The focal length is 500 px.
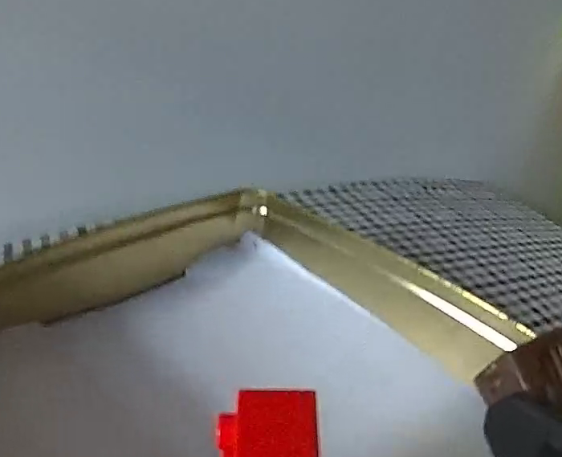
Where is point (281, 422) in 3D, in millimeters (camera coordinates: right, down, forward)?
(0, 44, 107)

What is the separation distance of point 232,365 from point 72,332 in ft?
0.267

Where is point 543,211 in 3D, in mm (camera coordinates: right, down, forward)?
(399, -48, 690)

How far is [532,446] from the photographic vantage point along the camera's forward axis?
0.090 m

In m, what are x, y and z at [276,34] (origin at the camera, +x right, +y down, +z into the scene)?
(-0.002, -0.158, 0.379)

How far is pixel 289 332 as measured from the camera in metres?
0.242

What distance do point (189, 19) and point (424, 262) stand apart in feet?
0.806

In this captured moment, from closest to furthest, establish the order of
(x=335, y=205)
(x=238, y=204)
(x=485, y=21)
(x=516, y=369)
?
(x=516, y=369), (x=238, y=204), (x=335, y=205), (x=485, y=21)

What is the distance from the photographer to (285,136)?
1.389 feet

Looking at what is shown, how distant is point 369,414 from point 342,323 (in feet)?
0.201

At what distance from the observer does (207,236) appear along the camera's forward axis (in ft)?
0.935

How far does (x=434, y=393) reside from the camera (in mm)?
213

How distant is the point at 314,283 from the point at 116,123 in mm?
189

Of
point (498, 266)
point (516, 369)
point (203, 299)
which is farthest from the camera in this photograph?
point (498, 266)

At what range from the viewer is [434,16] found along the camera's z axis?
441mm

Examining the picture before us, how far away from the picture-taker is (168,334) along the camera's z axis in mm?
234

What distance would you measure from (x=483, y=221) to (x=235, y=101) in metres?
0.254

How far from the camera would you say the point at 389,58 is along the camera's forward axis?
440 mm

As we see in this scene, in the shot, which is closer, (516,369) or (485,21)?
(516,369)

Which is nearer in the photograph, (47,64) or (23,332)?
(23,332)

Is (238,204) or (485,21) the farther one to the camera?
(485,21)

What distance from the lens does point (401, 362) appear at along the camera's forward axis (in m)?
0.230

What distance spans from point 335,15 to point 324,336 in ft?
0.932
